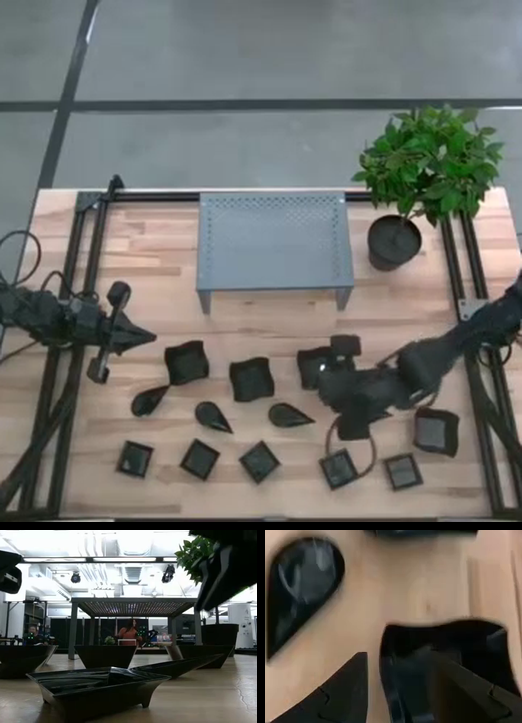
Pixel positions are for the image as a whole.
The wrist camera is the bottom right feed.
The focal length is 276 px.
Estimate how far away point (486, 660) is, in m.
0.189
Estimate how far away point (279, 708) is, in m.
0.171
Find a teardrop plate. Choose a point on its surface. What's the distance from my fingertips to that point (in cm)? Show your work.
Where the fingertips would meet: at (403, 667), depth ≈ 10.9 cm
Teardrop plate: at (301, 583), depth ≈ 18.5 cm
Forward = object depth - fingertip depth = 18.5 - 10.9 = 7.6 cm
Right of the fingertips ≈ -6.1 cm
Down from the fingertips ≈ -4.3 cm
Straight-line distance = √(forward² + right² + down²) = √(7.6² + (-6.1)² + (-4.3)²) = 10.7 cm
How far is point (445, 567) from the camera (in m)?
0.221
